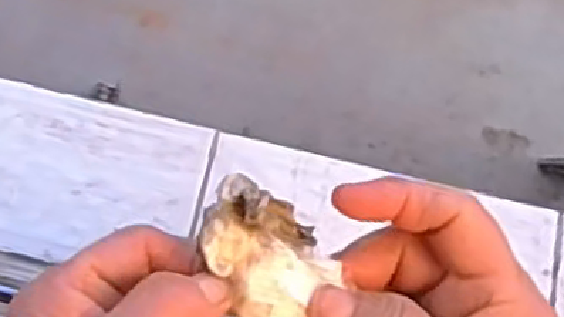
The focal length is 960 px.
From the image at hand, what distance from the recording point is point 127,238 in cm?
33.5

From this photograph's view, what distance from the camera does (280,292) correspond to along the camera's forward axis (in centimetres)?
33.2

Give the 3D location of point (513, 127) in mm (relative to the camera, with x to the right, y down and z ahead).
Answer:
(352, -48, 1518)

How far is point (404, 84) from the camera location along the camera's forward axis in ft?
4.87

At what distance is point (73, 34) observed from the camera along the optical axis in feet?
4.66

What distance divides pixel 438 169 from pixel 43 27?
0.63m

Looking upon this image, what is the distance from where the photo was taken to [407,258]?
355 millimetres

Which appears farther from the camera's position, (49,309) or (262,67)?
(262,67)

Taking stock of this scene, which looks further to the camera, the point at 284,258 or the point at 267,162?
the point at 267,162

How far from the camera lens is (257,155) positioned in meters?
0.54

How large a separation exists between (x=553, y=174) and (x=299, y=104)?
0.40 metres

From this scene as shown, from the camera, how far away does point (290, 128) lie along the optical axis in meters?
1.41

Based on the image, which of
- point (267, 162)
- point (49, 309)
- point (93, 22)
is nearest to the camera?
point (49, 309)

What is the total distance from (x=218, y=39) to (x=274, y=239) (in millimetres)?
1141

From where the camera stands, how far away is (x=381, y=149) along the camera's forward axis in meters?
1.45

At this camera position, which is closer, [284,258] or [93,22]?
[284,258]

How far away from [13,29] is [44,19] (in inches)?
1.94

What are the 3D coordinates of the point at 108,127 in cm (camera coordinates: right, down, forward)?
(-9.7, -1.8, 53.3)

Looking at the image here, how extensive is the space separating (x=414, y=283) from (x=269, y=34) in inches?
44.67

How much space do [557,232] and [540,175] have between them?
964mm

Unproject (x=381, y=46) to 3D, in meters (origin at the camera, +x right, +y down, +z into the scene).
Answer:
(0.149, -0.170, 1.481)

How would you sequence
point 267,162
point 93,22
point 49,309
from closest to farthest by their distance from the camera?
point 49,309
point 267,162
point 93,22

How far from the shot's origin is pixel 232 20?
146.7cm
